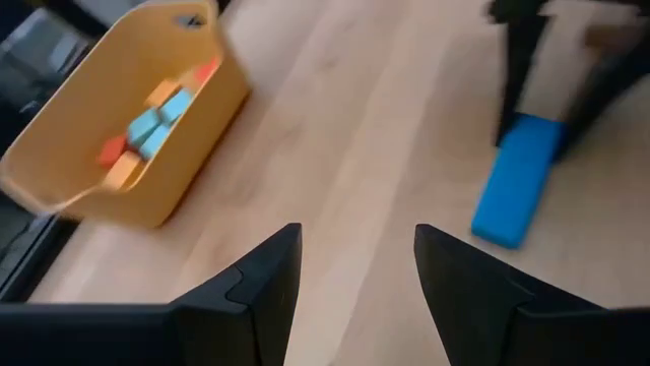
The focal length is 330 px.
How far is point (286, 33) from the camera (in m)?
0.35
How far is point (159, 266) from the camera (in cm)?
26.4
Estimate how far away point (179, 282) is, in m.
0.25
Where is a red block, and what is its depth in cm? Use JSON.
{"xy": [116, 145], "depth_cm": 30.9}
